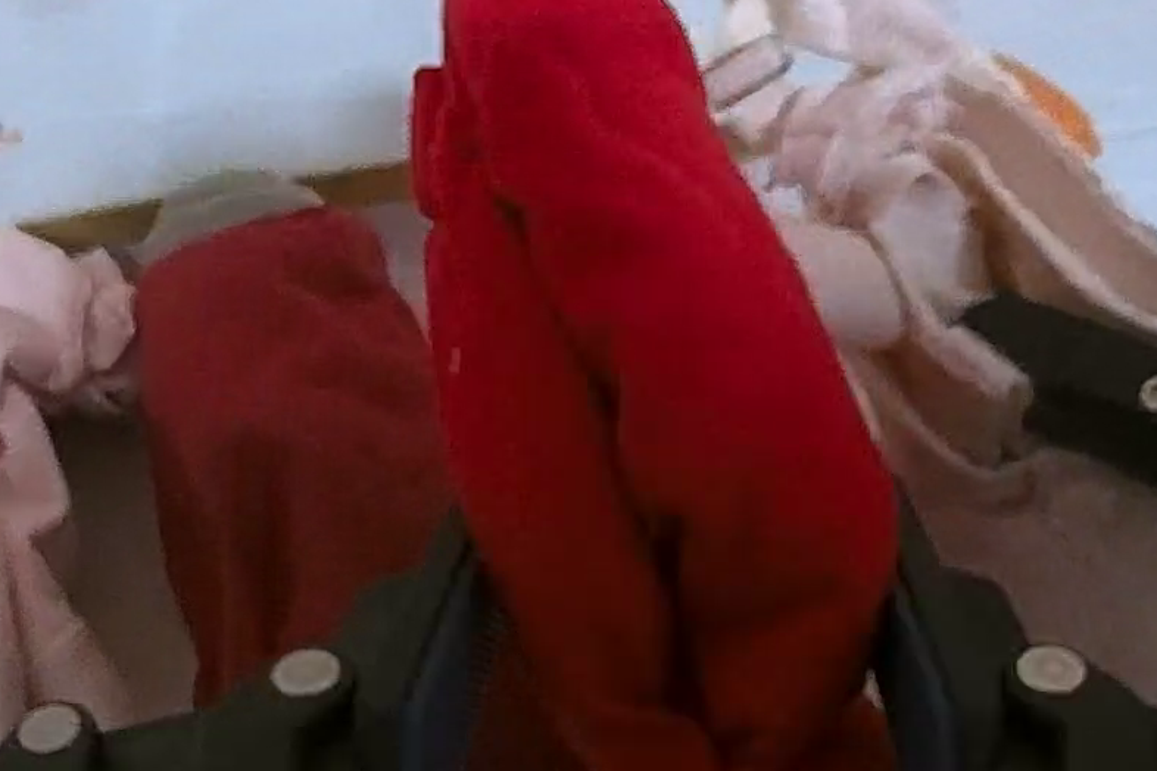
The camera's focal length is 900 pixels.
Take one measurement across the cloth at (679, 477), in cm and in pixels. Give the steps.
Physical size ≈ 4.5 cm
Opposite edges: (470, 523), (868, 436)
Size in pixels = √((868 - 470)² + (523 - 436)²) = 407 px
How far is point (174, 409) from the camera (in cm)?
15.1
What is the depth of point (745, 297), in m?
0.096
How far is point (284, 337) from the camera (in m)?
0.161
